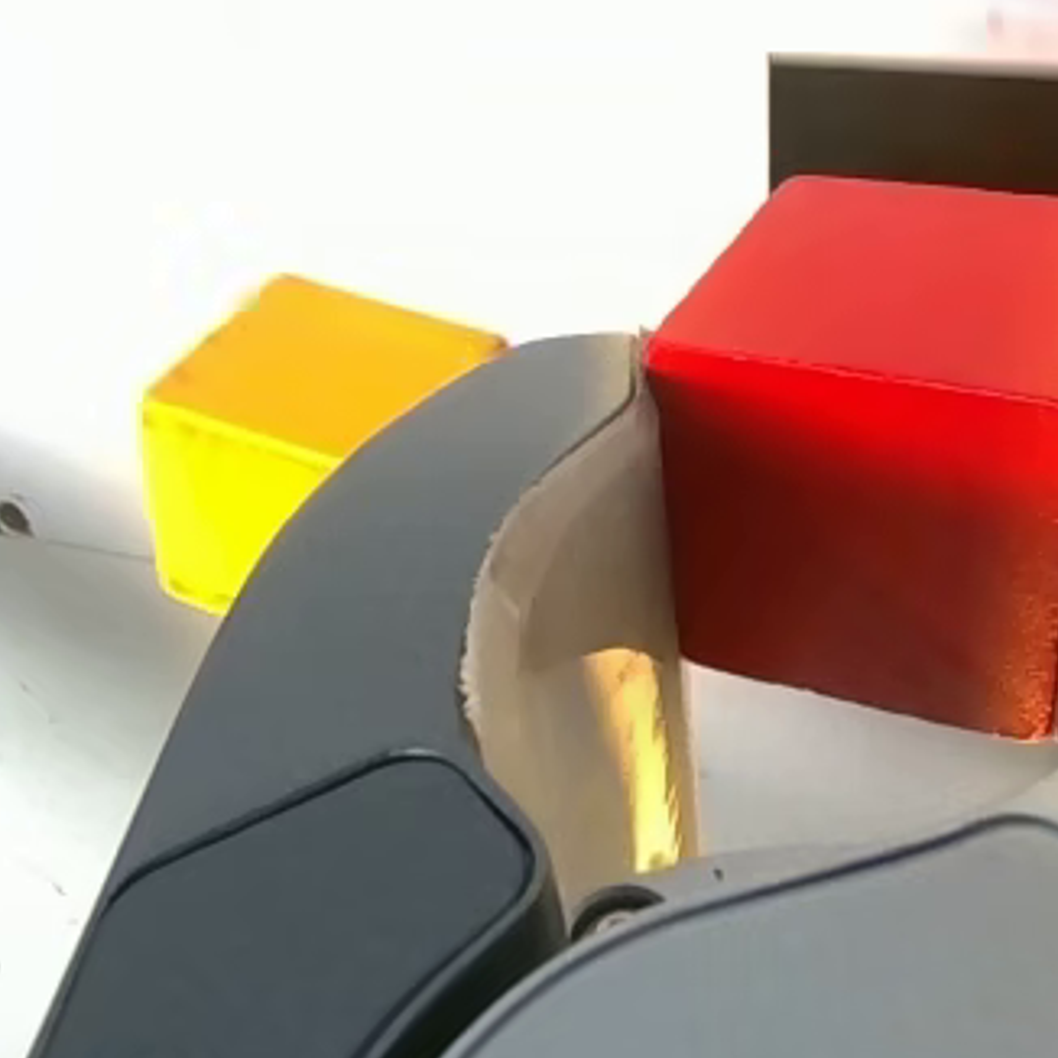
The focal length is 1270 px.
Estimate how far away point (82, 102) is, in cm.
20.0
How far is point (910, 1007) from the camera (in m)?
0.055
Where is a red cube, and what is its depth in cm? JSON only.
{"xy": [903, 550], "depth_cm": 10.9}
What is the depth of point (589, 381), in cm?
10.8
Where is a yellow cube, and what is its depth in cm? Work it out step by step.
Location: (309, 368)
Edge pixels: (153, 531), (391, 307)
Size in the image = √((391 − 153)² + (531 − 307)²) = 327 px
Physical size ≈ 5.0 cm
Distance = focal length × physical size ÷ size in the image = 1270 × 5.0 ÷ 327 = 19.4 cm
